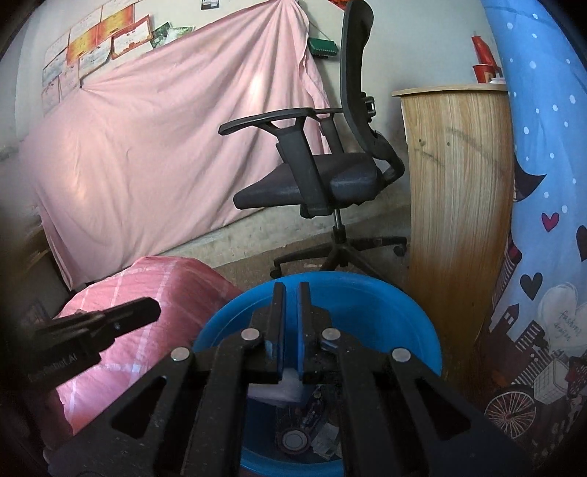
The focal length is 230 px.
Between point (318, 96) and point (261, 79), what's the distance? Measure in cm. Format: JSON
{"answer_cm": 29.1}
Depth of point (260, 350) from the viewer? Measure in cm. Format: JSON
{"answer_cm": 7.2}
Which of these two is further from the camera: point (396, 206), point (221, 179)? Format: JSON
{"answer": "point (396, 206)"}
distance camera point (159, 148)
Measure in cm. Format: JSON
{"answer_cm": 92.6}
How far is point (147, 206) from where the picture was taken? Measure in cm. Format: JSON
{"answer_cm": 101.2}
